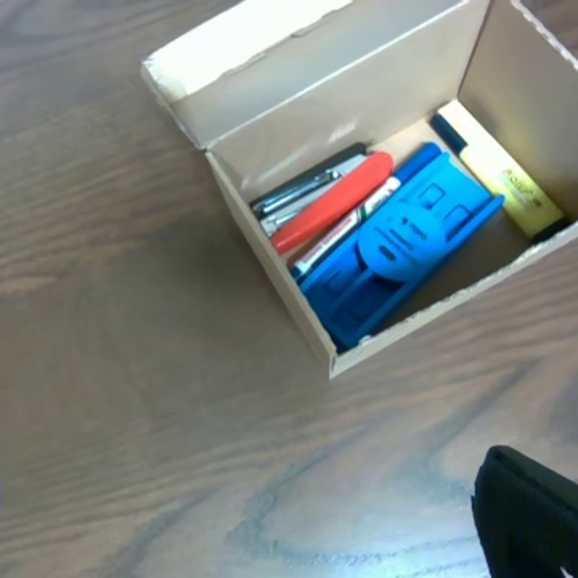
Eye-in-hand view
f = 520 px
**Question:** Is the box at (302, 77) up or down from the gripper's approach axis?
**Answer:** Go up.

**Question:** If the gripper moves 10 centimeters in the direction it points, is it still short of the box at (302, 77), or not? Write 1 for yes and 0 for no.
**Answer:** 1

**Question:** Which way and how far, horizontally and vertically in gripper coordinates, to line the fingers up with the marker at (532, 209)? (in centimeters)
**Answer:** You'd move 19.7 centimeters right and 3.0 centimeters down.

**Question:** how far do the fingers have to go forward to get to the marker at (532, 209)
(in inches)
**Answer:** Approx. 10.1 inches.

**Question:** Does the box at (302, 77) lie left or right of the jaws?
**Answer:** Easy: right.

